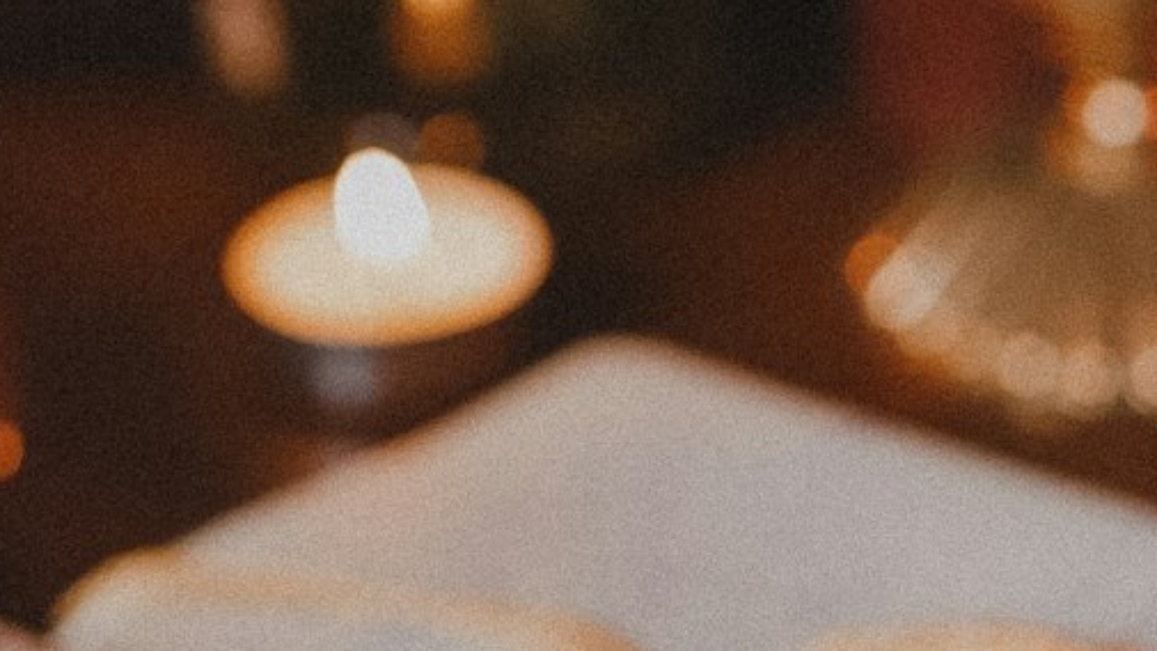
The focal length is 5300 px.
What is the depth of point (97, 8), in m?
0.747
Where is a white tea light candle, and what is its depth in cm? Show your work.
Location: (388, 255)
Edges: (223, 269), (553, 241)
Span in pixels = √((553 - 223)² + (269 - 241)²) = 331 px
Physical span ≈ 4.0 cm
Depth = focal length × physical span / span in pixels = 5300 × 4.0 / 331 = 64.0 cm
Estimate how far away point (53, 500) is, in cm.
61.5
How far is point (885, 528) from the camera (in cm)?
56.6
